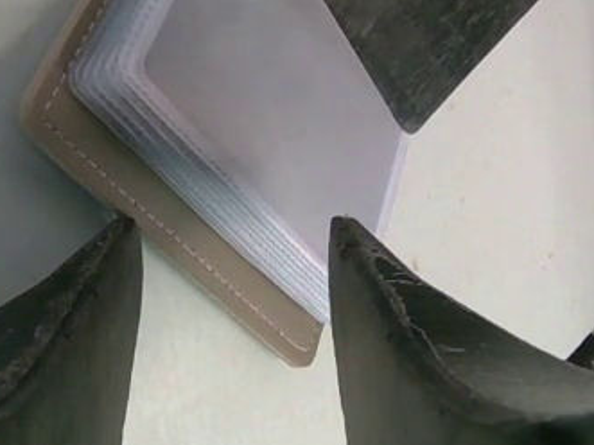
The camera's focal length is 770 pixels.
the spot at pixel 546,67/the spot at pixel 314,444 farther from lens:
the spot at pixel 546,67
proximity winner the spot at pixel 361,119 vs the spot at pixel 176,60:
the spot at pixel 176,60
farther from lens, the spot at pixel 201,313 or the spot at pixel 157,214:
the spot at pixel 201,313
